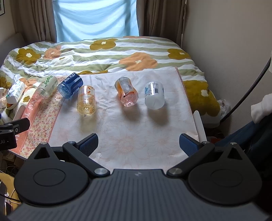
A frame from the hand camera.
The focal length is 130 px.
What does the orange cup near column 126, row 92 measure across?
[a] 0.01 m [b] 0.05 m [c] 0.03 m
[b] 0.05 m
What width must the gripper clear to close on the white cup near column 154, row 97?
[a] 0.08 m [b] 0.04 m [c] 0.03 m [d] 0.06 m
[d] 0.06 m
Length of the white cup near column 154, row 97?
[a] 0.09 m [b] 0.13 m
[a] 0.09 m
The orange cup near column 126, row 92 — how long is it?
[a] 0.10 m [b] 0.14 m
[a] 0.10 m
